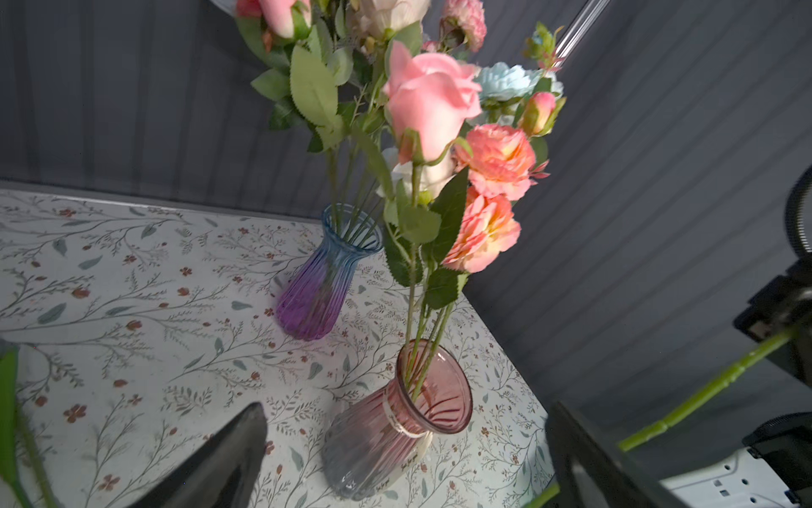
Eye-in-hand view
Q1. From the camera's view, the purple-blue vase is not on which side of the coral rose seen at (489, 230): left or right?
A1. Right

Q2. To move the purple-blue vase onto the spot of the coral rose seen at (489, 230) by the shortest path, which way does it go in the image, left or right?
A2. Right

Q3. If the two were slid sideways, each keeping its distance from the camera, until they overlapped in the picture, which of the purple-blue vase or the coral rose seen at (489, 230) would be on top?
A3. The coral rose

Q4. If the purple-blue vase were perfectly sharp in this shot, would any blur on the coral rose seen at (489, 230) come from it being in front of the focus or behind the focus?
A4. In front of the focus

